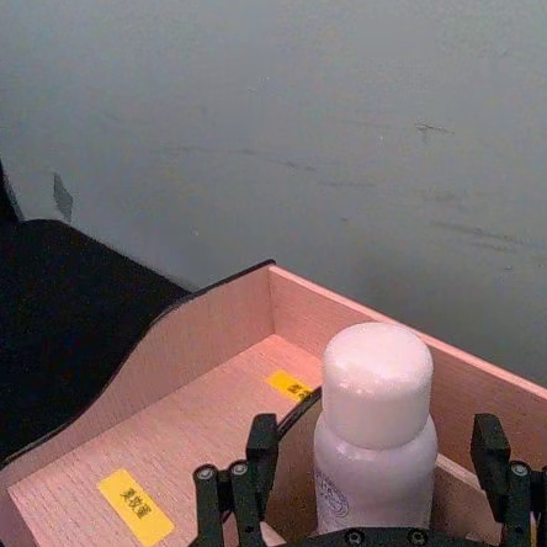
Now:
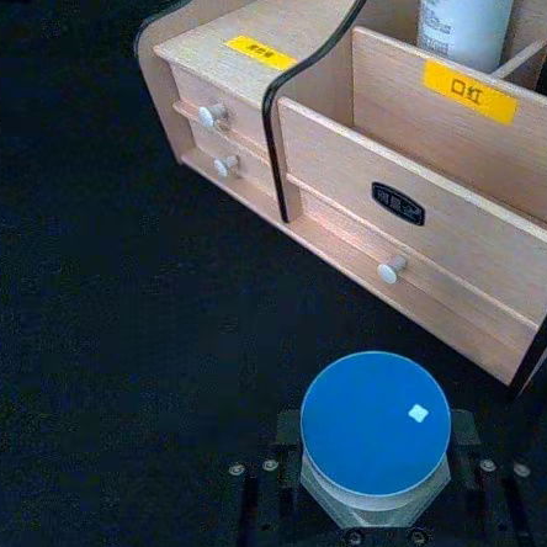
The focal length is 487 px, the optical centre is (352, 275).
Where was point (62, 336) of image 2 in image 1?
out of view
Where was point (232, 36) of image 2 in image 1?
[111, 469]
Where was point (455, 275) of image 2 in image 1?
out of view
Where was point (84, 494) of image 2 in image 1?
out of view
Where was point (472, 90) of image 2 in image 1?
out of view
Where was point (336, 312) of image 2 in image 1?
out of view
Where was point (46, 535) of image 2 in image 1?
out of view
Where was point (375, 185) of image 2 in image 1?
out of view
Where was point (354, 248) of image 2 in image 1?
out of view
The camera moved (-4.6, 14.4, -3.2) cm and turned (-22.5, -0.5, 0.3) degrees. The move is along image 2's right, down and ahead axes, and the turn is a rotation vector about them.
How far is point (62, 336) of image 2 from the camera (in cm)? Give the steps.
Same point in image 1: out of view, so can't triangulate
Depth by eye ≈ 26.3 cm
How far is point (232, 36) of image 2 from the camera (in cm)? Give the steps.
Same point in image 1: (111, 469)
Lens distortion: small
Corrected for the turn = (111, 469) rotated by (22.5, 0.5, -0.3) degrees = (134, 269)
Disparity in y = 269 - 36 = 233 px
Pixels from centre = 269 - 275 = -6 px
Depth = (focal length × move down - pixels from centre × move ahead) / disparity = (487 × 14.4 - (-6) × (-3.2)) / 233 = (7012.8 - 19.2) / 233 = 6993.6 / 233 = 30.0 cm
